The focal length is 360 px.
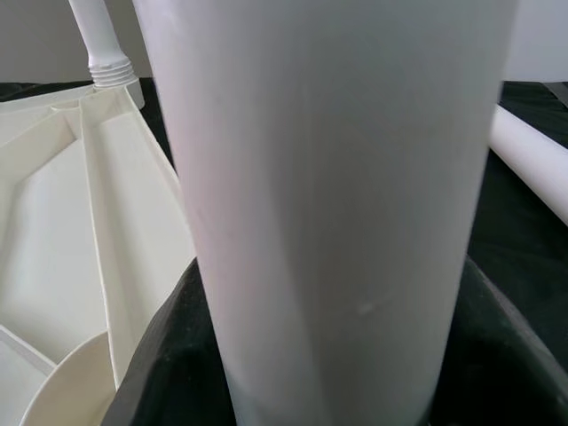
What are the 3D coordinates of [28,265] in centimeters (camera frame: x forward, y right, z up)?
(23.8, -17.2, -3.8)

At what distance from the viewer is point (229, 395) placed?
6.3 cm

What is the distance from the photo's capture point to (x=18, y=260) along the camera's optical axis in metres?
0.24

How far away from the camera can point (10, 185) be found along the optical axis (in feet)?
1.01

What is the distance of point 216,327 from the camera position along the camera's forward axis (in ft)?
0.19

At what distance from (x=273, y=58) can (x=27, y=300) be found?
240mm

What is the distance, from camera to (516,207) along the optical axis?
29.1cm

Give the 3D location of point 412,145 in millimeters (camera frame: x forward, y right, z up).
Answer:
(45, 16, 8)

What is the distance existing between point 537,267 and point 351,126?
251 millimetres

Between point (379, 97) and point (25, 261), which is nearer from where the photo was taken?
point (379, 97)

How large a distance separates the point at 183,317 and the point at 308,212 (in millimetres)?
30

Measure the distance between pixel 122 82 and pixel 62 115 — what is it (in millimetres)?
80

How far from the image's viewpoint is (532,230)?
265 millimetres

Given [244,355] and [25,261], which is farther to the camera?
[25,261]

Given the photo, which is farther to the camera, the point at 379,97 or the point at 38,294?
the point at 38,294

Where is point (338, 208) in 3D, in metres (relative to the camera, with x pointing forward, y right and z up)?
(0.048, 0.007, 0.000)

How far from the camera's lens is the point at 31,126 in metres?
0.36

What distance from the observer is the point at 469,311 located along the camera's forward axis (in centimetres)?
5.9

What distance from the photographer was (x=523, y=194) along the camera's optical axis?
305mm
